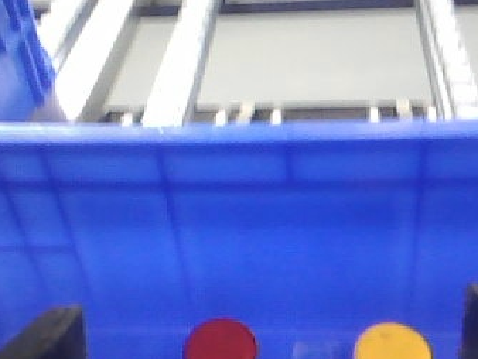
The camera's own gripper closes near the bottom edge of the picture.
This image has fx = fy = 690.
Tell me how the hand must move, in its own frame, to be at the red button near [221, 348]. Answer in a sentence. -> Move the gripper 0.024 meters left, 0.149 meters down and 0.208 meters forward.
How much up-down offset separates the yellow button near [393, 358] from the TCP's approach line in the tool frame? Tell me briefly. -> 0.145 meters down relative to the gripper axis.
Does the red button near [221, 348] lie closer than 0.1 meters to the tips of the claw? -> No.
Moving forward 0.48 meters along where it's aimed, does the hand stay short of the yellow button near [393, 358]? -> No.
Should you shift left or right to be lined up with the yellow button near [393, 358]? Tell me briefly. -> Should be right.
